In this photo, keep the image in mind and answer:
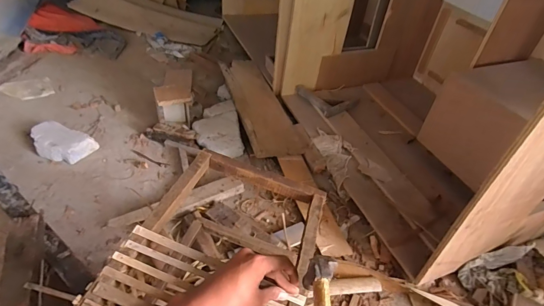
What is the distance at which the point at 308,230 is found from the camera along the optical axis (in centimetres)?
56.4

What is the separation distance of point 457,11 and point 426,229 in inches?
39.17

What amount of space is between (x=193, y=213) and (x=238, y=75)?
2.453 ft

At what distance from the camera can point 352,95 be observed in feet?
4.947

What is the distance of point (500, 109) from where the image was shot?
93.9 cm

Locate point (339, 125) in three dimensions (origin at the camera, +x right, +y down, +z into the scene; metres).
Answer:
(0.263, -0.106, 1.280)

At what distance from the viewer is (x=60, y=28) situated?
1.836m

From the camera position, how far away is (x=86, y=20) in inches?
75.69

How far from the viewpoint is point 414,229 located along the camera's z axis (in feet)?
3.143

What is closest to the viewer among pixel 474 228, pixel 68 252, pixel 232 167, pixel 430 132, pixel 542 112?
pixel 542 112

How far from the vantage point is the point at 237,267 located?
16.54 inches

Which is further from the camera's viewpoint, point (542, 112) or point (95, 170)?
point (95, 170)

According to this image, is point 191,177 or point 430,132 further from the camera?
point 430,132

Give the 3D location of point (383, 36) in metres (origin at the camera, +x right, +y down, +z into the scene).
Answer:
(0.492, -0.515, 1.450)

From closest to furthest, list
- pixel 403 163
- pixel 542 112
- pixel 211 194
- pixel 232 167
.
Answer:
1. pixel 542 112
2. pixel 232 167
3. pixel 211 194
4. pixel 403 163

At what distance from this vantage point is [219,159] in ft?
2.135

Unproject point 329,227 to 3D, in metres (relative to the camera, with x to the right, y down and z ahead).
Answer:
(0.175, 0.225, 0.992)

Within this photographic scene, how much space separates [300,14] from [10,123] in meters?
1.200

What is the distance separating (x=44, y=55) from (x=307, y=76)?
1.339 meters

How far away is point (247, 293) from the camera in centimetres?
41.2

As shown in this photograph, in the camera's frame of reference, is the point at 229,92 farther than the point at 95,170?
Yes

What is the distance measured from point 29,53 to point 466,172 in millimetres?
2025

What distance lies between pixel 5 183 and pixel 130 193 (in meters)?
0.339
